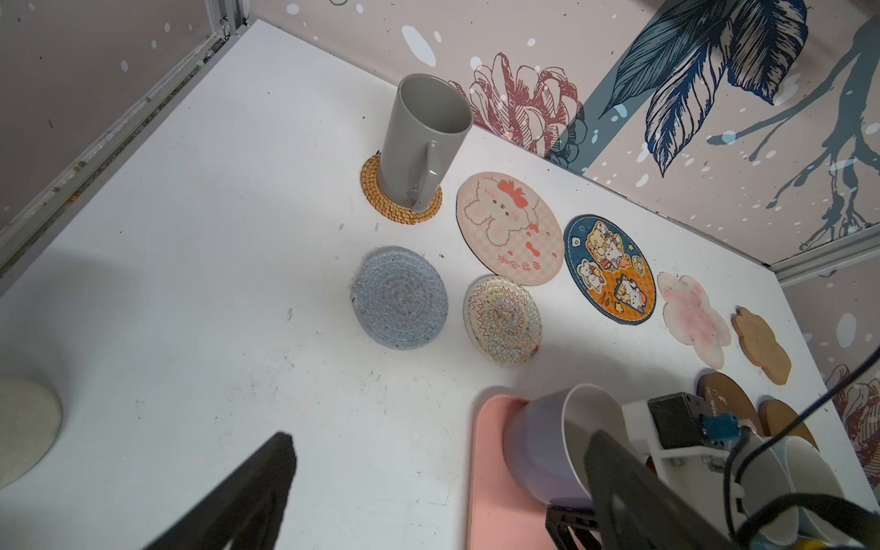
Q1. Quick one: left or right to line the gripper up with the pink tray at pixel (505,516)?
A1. right

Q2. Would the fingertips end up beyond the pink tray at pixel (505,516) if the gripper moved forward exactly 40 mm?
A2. No

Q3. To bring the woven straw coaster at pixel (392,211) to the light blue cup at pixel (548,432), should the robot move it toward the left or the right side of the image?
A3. right

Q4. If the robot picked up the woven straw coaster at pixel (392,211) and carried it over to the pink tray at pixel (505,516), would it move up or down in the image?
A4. down

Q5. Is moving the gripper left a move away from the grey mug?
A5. No

